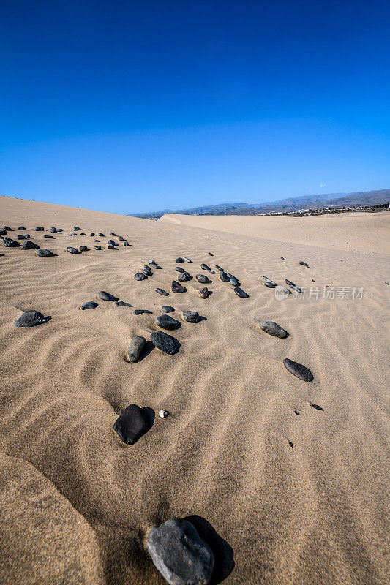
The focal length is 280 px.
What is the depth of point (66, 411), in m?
0.695
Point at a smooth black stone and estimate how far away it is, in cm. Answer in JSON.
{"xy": [130, 424], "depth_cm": 68.1}
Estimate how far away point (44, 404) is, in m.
0.698
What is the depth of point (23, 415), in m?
0.675
